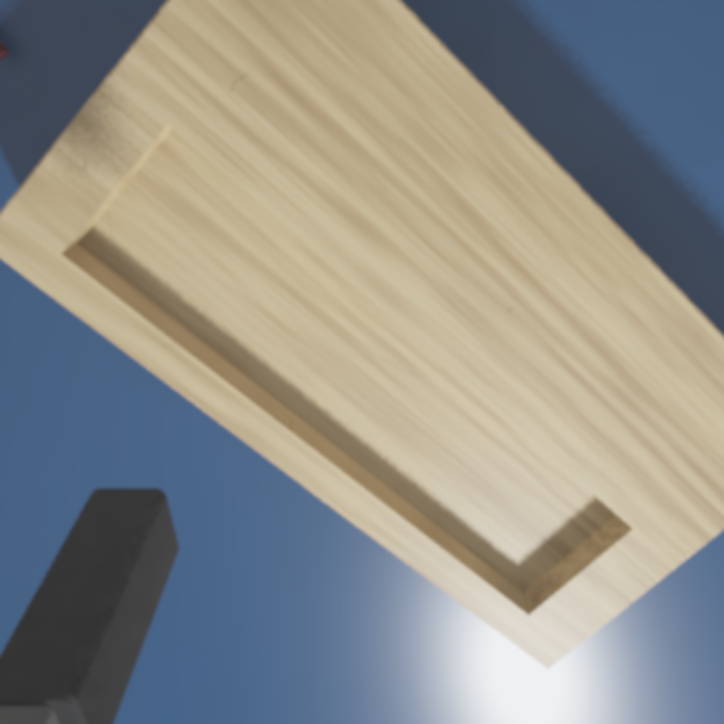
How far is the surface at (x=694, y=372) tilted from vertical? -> About 90°
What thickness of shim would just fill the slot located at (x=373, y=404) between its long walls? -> About 30 millimeters
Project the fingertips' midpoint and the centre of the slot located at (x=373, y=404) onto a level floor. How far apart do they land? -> About 19 millimeters
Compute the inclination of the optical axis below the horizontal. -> About 66°
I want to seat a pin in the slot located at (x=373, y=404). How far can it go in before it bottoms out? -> About 7 millimeters
